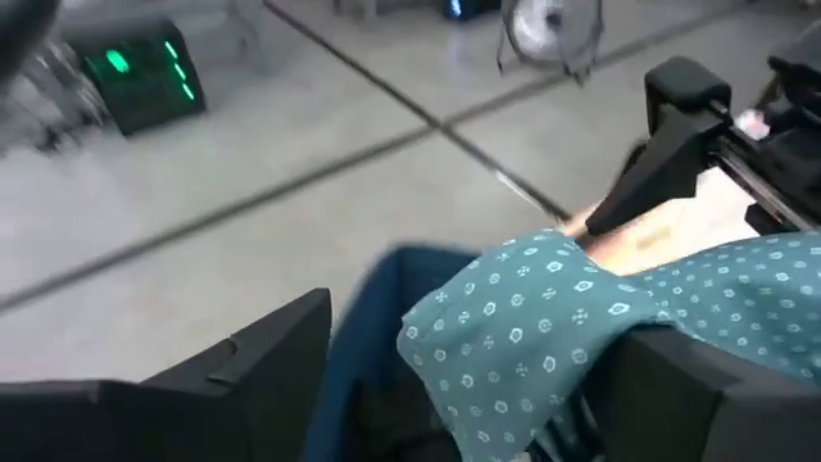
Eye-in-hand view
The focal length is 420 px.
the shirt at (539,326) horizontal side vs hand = right
